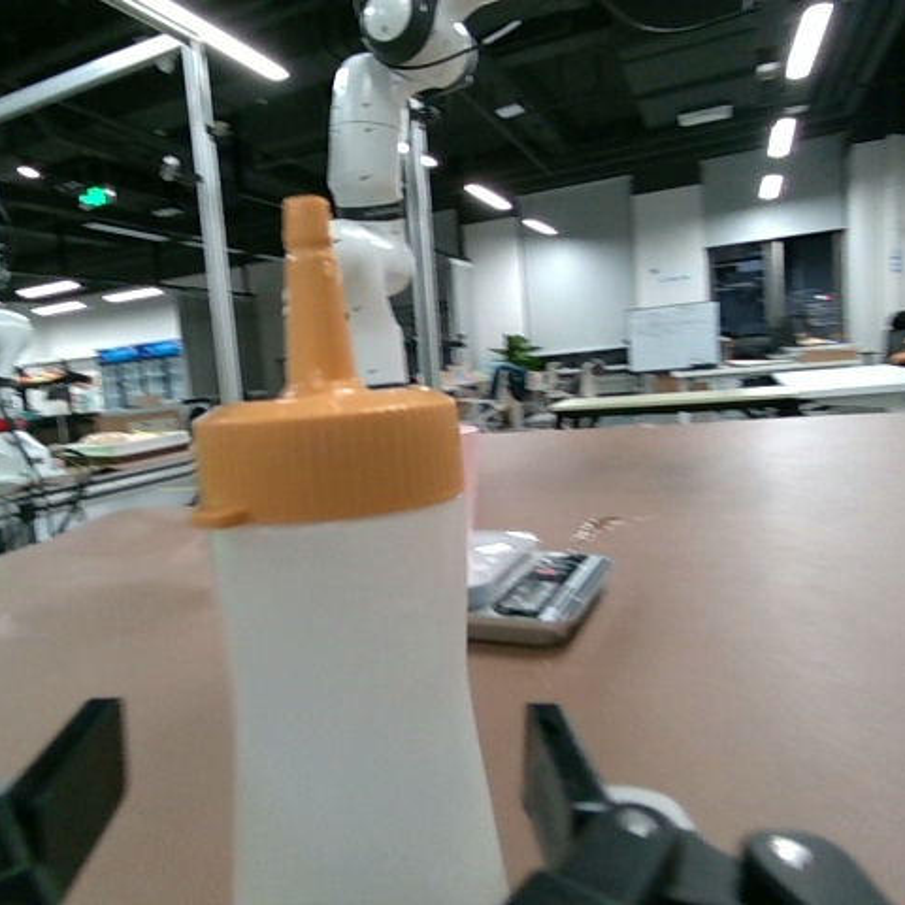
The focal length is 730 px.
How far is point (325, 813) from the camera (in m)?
0.124
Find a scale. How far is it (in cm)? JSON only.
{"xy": [534, 594], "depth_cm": 44.8}
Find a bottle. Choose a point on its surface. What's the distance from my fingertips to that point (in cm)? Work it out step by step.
Where the fingertips would meet: at (330, 721), depth ≈ 16.4 cm
Bottle: at (332, 508), depth ≈ 11.8 cm
Ahead = object depth − fingertip depth = 11.8 − 16.4 = -4.6 cm
Right of the fingertips ≈ 0.4 cm
Down from the fingertips ≈ -5.1 cm
Straight-line distance = √(ahead² + right² + down²) = √((-4.6)² + 0.4² + (-5.1)²) = 6.9 cm
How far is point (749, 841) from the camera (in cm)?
10.0
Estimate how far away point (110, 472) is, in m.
1.783
